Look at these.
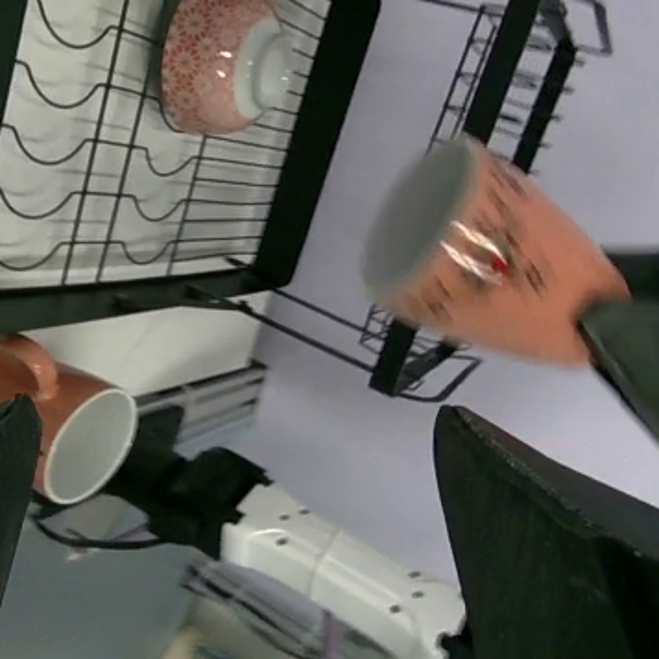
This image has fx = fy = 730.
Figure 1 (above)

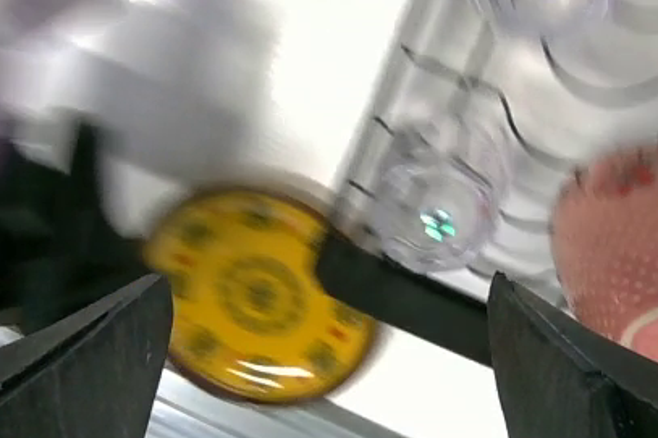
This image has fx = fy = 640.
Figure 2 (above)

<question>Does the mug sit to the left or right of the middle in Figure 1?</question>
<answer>left</answer>
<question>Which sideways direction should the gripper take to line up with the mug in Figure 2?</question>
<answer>right</answer>
